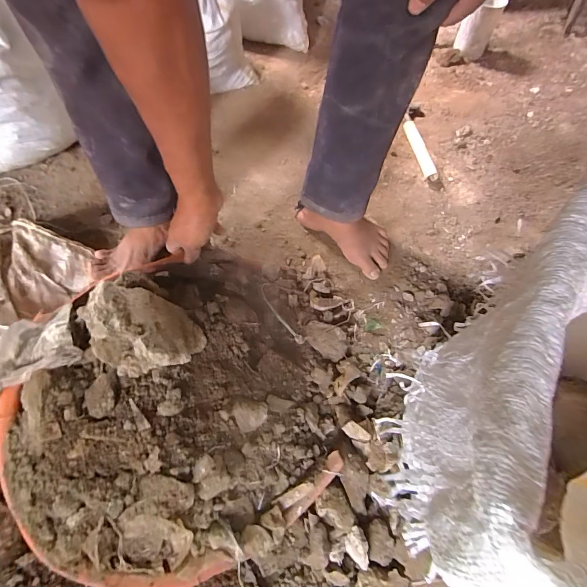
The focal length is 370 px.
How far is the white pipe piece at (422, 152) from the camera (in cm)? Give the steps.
Edge pixels: (406, 120), (431, 176)
True size ≈ 14.8 cm
Size in pixels = √((431 - 406)² + (176 - 120)²) = 61 px
Depth = focal length × true size / size in pixels = 370 × 14.8 / 61 = 89.8 cm
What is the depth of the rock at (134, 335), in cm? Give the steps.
Edge pixels: (88, 331), (203, 331)
True size ≈ 13.9 cm
Size in pixels = 203 - 88 = 115 px
Depth = focal length × true size / size in pixels = 370 × 13.9 / 115 = 44.7 cm
